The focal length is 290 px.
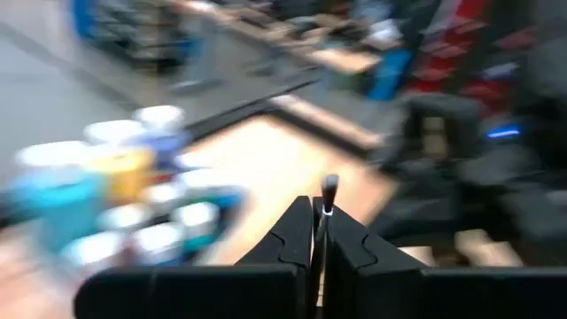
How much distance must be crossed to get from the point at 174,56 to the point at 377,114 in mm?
2527

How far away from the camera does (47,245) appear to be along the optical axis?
0.724ft

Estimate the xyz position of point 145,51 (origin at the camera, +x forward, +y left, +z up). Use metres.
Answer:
(2.703, 1.330, 1.049)

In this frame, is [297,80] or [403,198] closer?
[403,198]

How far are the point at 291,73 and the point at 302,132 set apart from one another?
343.1 centimetres

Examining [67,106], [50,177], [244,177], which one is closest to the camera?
[50,177]

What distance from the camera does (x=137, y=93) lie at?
251.2 centimetres

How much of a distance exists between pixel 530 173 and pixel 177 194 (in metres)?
0.311

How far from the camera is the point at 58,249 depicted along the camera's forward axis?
0.732ft

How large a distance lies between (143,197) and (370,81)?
3942 mm

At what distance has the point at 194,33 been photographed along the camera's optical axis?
10.853 feet

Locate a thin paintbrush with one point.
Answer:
(328, 191)

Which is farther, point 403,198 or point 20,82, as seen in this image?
point 20,82

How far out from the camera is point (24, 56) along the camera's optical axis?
8.110 feet

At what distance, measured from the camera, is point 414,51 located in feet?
11.794

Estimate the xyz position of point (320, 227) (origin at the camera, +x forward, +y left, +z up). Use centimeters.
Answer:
(8.6, -1.0, -1.9)

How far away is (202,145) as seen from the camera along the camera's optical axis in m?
0.567

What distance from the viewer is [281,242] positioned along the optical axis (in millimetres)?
70
